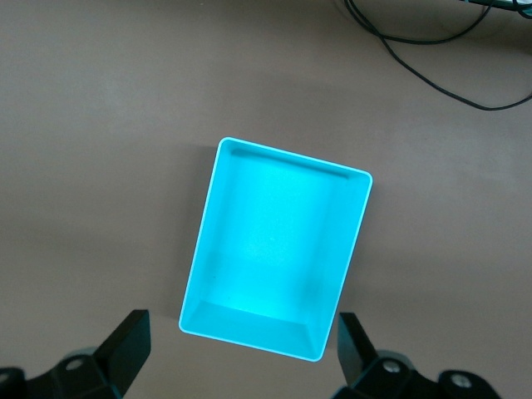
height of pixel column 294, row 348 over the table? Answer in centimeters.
9.6

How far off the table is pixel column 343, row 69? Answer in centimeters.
0.0

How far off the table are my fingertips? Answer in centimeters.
43.4

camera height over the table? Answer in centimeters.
58.9

